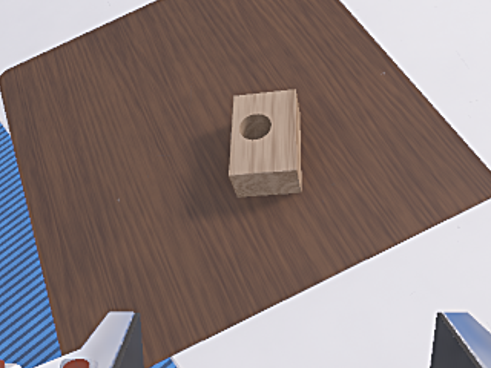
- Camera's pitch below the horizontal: 56 deg
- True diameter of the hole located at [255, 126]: 2.6 cm
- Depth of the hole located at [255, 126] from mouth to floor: 2.1 cm
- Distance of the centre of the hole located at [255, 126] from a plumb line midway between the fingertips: 23.9 cm
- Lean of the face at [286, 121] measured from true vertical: 90 deg
